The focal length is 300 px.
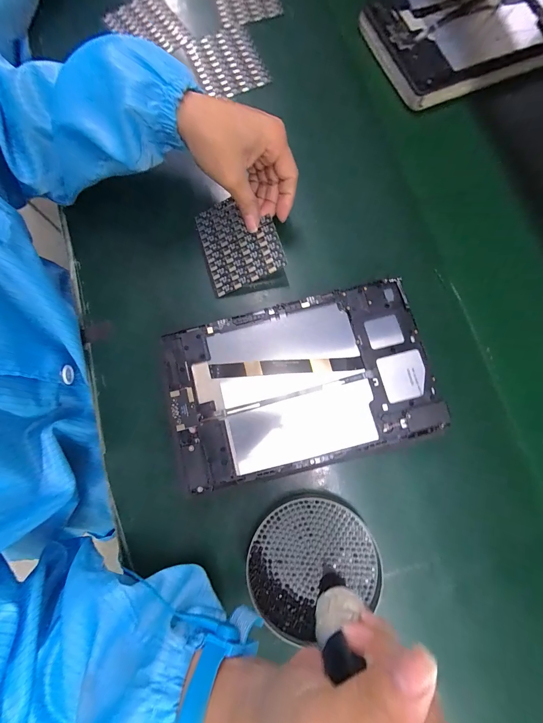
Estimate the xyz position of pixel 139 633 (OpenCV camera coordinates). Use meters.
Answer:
(-0.097, 0.200, 0.221)

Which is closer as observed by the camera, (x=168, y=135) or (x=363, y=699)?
(x=363, y=699)

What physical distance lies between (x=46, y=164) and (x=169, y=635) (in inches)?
16.01

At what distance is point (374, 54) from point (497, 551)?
0.58m

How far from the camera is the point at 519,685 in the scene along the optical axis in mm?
249

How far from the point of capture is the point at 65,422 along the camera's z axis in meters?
0.30

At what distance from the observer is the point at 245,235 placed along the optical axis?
317 mm

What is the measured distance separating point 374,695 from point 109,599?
0.19 metres

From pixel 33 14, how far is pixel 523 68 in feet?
2.05

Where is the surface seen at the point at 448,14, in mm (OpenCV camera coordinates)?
(218, -429, 371)

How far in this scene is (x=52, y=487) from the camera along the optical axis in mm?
271

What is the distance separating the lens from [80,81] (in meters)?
0.24

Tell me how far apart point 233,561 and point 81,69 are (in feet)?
1.43

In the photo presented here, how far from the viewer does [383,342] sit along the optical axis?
28.4 cm

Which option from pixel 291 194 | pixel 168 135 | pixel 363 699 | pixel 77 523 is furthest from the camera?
pixel 77 523

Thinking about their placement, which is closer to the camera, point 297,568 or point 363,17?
point 297,568

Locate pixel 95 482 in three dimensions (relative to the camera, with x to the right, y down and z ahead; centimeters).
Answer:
(-21.3, 14.7, 36.4)

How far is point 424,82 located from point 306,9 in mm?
205

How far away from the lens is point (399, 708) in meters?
0.12

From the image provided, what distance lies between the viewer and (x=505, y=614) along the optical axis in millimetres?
265

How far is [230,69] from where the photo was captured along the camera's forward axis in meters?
0.38

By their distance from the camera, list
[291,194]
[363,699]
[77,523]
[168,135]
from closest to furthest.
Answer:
[363,699], [168,135], [291,194], [77,523]

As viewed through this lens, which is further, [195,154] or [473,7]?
[473,7]
